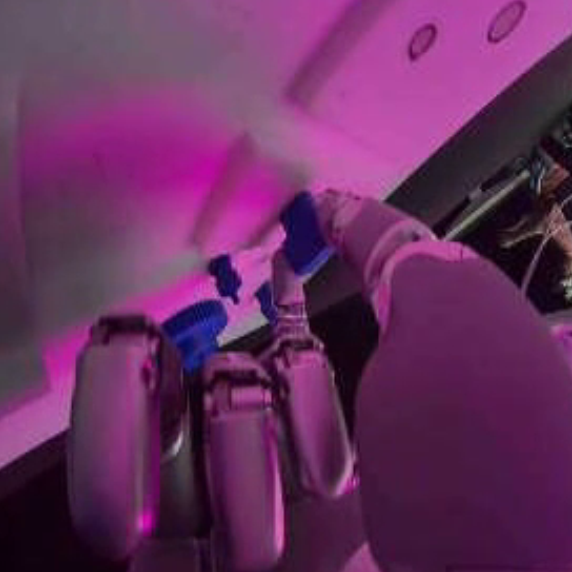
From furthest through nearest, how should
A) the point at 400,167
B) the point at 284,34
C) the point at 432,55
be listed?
the point at 400,167 > the point at 432,55 > the point at 284,34

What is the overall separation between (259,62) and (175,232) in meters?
0.061

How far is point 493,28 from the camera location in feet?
0.272

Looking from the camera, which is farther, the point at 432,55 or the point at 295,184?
the point at 295,184

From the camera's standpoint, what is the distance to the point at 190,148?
0.274 ft

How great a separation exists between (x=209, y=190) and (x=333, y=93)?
0.051m

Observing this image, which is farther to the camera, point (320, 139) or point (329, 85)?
point (320, 139)

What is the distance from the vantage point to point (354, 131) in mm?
114

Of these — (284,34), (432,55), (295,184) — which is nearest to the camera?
(284,34)

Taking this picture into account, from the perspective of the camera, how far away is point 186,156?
3.35 inches

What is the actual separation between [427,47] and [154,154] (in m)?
0.096

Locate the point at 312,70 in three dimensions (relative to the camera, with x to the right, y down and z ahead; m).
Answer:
(0.006, -0.053, 0.080)

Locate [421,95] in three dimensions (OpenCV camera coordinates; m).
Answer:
(0.058, -0.072, 0.112)

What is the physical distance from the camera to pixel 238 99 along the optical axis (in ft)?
0.258

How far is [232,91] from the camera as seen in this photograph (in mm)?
75

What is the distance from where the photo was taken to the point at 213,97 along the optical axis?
7.4cm

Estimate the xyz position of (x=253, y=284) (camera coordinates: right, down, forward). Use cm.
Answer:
(-2.4, -0.1, 21.5)

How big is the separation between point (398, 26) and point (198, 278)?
0.424 ft

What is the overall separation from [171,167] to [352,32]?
0.203ft

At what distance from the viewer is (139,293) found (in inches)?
4.96

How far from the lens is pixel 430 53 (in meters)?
0.088

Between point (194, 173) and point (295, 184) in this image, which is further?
point (295, 184)

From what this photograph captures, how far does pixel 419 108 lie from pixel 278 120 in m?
0.077
